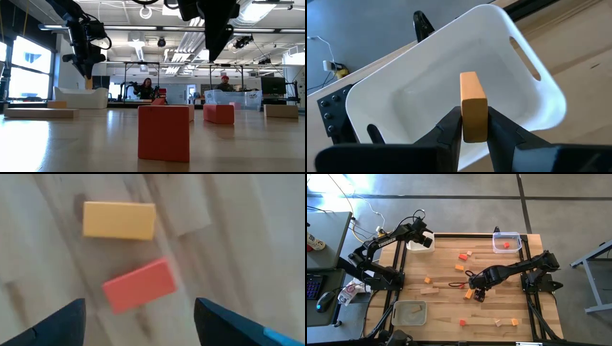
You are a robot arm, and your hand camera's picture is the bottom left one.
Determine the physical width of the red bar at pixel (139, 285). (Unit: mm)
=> 30 mm
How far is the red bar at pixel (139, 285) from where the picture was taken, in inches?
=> 7.8 in
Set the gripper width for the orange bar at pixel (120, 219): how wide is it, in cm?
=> 3.0 cm
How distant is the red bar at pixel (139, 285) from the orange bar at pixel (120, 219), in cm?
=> 5.8 cm
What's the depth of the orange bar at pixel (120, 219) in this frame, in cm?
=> 19.3 cm
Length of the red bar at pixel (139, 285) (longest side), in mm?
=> 59 mm
